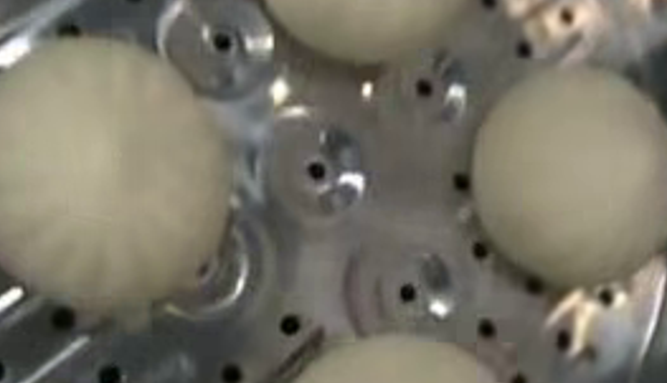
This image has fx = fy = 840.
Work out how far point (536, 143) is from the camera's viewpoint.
about 270 mm
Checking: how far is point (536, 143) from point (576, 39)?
about 61 mm
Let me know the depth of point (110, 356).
about 251 mm
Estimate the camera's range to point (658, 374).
about 282 mm
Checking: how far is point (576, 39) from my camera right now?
about 310 mm
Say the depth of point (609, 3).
about 309 mm
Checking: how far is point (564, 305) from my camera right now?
about 289 mm
